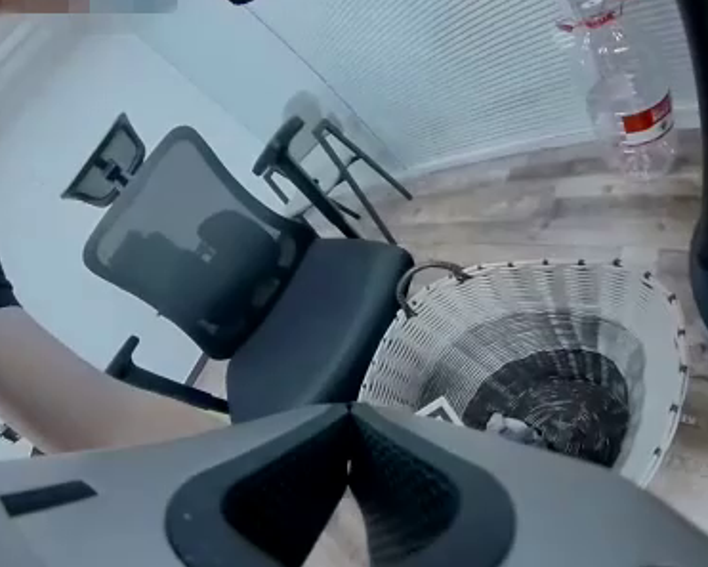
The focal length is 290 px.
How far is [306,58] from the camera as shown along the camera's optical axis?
1.168 metres

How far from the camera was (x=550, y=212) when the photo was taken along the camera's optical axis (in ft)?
2.670

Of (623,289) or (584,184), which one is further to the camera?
(584,184)

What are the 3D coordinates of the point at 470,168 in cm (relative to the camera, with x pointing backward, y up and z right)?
(-122.2, 52.6, 53.9)

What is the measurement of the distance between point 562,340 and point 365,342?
372 millimetres

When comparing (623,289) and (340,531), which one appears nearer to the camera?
(623,289)

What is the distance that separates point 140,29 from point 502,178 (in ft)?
8.800

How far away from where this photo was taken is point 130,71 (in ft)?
5.214

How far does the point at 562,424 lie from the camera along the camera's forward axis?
1.649ft

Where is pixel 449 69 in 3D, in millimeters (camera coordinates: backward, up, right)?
(-900, 802, 360)

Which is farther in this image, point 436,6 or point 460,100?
point 460,100

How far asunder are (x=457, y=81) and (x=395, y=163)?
25.91 inches

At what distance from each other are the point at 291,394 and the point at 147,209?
66.8 cm

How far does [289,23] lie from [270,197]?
4.494 ft

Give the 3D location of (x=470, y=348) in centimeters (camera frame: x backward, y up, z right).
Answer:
(-54.0, -12.9, 22.8)

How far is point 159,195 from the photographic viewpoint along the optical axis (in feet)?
2.381

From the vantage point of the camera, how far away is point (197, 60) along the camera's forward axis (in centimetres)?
151.3

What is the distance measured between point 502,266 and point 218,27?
73.69 inches

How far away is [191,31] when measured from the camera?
1281 mm

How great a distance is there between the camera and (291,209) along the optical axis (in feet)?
4.471

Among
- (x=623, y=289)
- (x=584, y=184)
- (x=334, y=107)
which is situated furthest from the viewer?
(x=334, y=107)

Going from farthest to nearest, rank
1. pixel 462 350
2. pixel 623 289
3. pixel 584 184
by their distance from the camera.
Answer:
pixel 584 184 > pixel 462 350 > pixel 623 289

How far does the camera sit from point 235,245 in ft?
2.613
